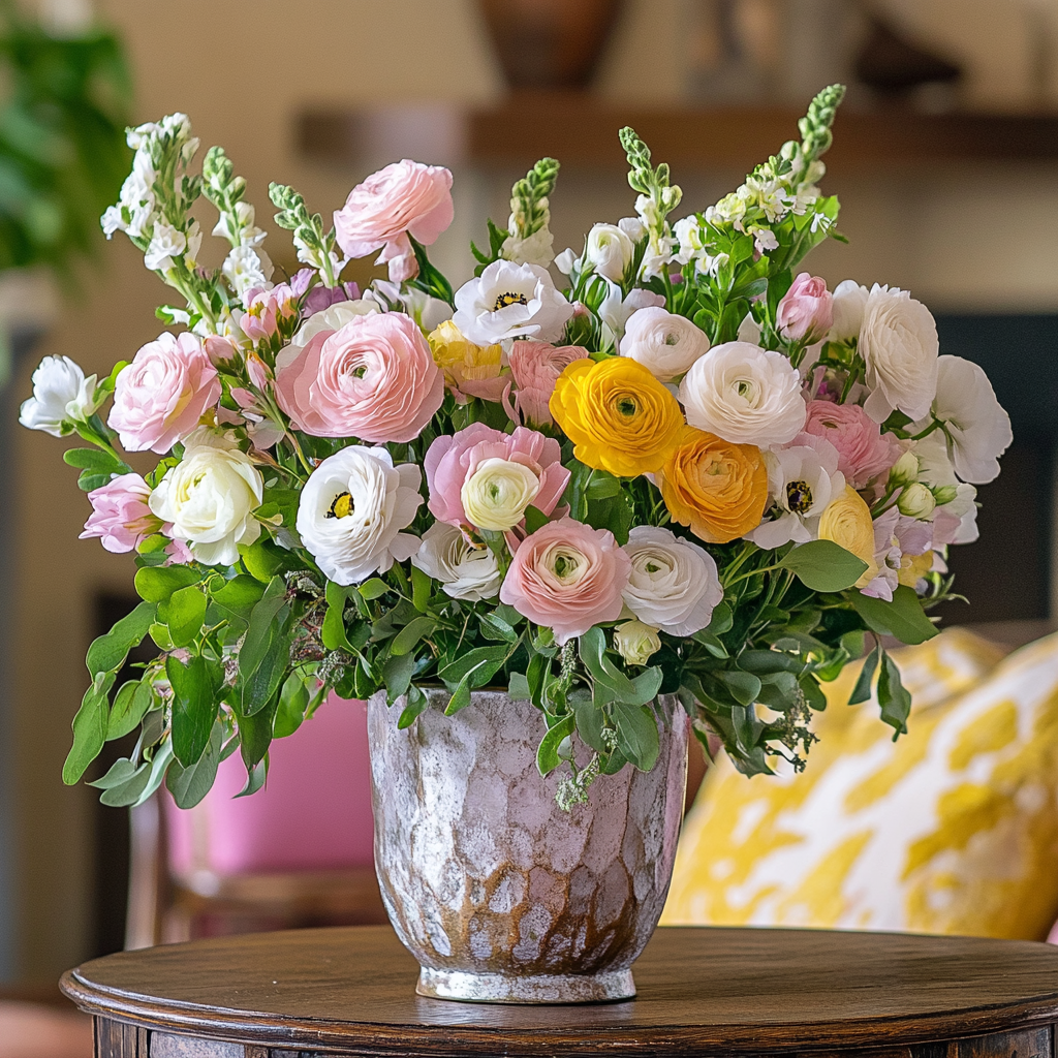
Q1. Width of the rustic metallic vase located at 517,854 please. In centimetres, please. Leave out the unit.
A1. 16.7

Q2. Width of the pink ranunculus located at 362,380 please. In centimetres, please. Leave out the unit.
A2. 7.7

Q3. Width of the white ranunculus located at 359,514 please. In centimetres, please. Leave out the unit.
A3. 6.5

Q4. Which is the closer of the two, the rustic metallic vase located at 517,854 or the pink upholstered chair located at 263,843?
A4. rustic metallic vase

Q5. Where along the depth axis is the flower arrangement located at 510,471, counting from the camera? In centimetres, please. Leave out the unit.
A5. 113.2

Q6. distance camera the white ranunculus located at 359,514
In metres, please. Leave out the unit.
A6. 1.135

